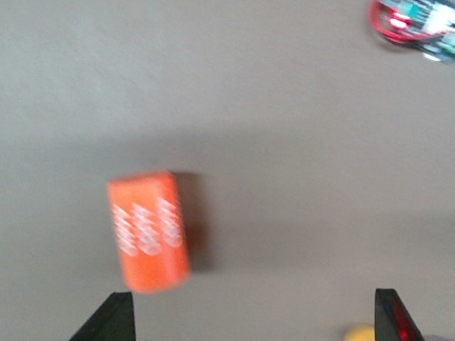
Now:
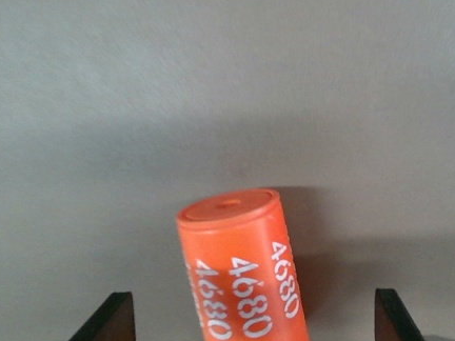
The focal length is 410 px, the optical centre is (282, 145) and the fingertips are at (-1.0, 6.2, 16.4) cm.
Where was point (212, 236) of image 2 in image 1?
[127, 193]
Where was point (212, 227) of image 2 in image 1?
[128, 188]
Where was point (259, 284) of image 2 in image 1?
[154, 225]
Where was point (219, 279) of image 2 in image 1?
[130, 219]
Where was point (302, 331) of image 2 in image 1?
[183, 257]
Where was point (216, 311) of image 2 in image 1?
[127, 237]
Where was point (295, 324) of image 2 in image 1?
[177, 252]
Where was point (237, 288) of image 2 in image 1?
[141, 225]
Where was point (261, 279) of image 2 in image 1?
[156, 222]
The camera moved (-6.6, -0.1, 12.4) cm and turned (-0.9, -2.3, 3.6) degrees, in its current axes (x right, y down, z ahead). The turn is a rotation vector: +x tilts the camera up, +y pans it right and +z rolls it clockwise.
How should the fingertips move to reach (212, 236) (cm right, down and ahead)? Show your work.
In image 1: (127, 193)
Lens distortion: small
Corrected for the turn = (127, 193) rotated by (0.9, 2.3, -3.6) degrees = (149, 195)
Disparity in x = 149 − 212 = -63 px
Pixels from centre = 149 − 282 = -133 px
Depth = (focal length × move right − pixels from centre × move ahead) ÷ disparity = (410 × (-6.6) − (-133) × 12.4) ÷ (-63) = (-2706 − (-1649.2)) ÷ (-63) = -1056.8 ÷ (-63) = 16.8 cm
Right of the camera = (x − centre x) × depth ÷ focal length = (212 − 282) × 16.8 ÷ 410 = -2.9 cm
Down from the camera = (y − centre y) × depth ÷ focal length = (236 − 145) × 16.8 ÷ 410 = 3.7 cm
Offset = (right, down, depth) − fingertips = (-2.9, 3.7, 16.8) − (-1.0, 6.2, 16.4) = (-1.9, -2.5, 0.4) cm
Would closing now pinch that exact spot? no
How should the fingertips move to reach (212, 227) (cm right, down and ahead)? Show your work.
In image 1: (128, 188)
Lens distortion: small
Corrected for the turn = (128, 188) rotated by (0.9, 2.3, -3.6) degrees = (149, 190)
Disparity in x = 149 − 212 = -63 px
Pixels from centre = 149 − 282 = -133 px
Depth = (focal length × move right − pixels from centre × move ahead) ÷ disparity = (410 × (-6.6) − (-133) × 12.4) ÷ (-63) = (-2706 − (-1649.2)) ÷ (-63) = -1056.8 ÷ (-63) = 16.8 cm
Right of the camera = (x − centre x) × depth ÷ focal length = (212 − 282) × 16.8 ÷ 410 = -2.9 cm
Down from the camera = (y − centre y) × depth ÷ focal length = (227 − 145) × 16.8 ÷ 410 = 3.4 cm
Offset = (right, down, depth) − fingertips = (-2.9, 3.4, 16.8) − (-1.0, 6.2, 16.4) = (-1.9, -2.8, 0.4) cm
Would closing now pinch that exact spot? no
